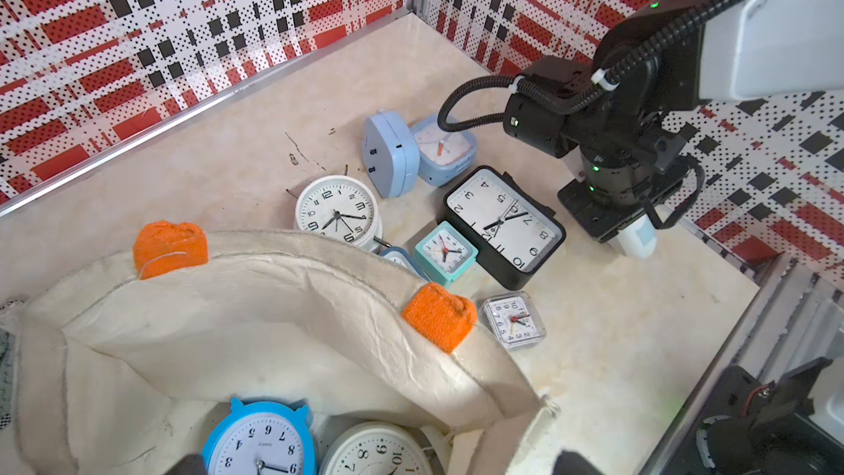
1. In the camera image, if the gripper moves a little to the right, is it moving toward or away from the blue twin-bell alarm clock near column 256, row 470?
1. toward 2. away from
2
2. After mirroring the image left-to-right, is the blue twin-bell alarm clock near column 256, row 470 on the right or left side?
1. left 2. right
2
